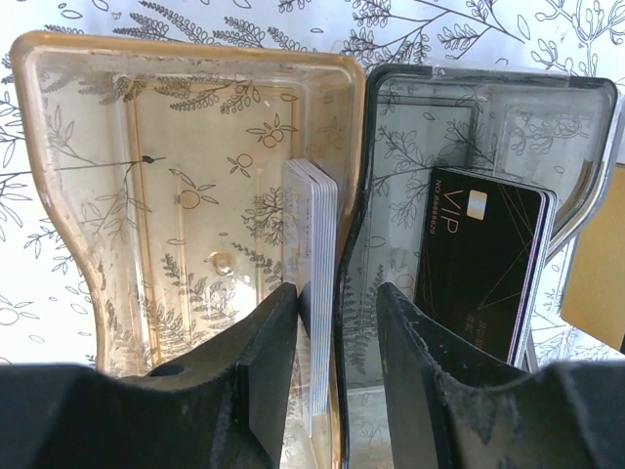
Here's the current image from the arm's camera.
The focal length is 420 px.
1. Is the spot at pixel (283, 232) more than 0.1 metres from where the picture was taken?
Yes
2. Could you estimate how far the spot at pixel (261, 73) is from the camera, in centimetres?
15.9 centimetres
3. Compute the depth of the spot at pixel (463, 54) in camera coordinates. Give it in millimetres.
175 millimetres
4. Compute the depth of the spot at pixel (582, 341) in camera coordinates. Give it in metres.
0.239 metres
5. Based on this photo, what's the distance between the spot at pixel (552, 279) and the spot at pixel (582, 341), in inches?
2.1 inches
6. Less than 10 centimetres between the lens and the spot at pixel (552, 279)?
No
